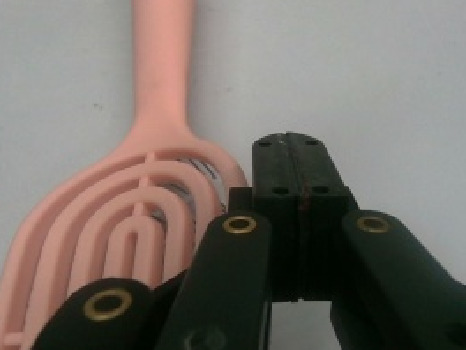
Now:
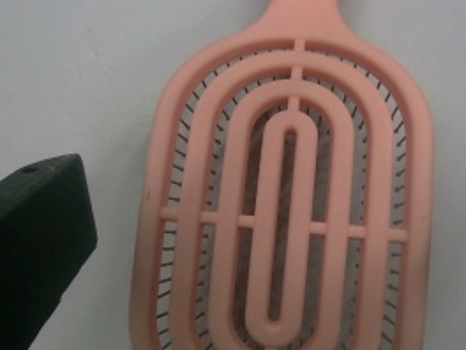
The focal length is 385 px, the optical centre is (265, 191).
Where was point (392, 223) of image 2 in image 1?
moved
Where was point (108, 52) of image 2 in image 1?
[13, 149]
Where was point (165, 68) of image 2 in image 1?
[58, 171]
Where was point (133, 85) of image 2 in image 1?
[23, 182]
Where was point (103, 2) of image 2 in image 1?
[25, 107]
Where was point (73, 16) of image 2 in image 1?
out of view
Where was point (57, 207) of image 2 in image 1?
on the gripper
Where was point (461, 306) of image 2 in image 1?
out of view
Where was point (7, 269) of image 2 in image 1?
on the gripper
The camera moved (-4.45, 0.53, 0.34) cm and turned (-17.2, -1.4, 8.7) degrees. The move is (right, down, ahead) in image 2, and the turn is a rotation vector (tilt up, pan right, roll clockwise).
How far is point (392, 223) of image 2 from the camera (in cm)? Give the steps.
Same point in image 1: it moved, so can't triangulate
Depth by eye ≈ 10.1 cm
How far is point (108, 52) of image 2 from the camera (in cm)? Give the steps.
Same point in image 1: (13, 149)
Lens distortion: small
Without the rotation = (13, 149) rotated by (17.2, 1.4, -8.7) degrees = (-2, 68)
Disparity in x = -2 - 108 = -110 px
Pixels from centre = -2 - 265 = -267 px
Depth = (focal length * move right - pixels from centre * move ahead) / disparity = (385 * (-4.45) - (-267) * 0.34) / (-110) = (-1713.25 - (-90.78)) / (-110) = -1622.47 / (-110) = 14.7 cm
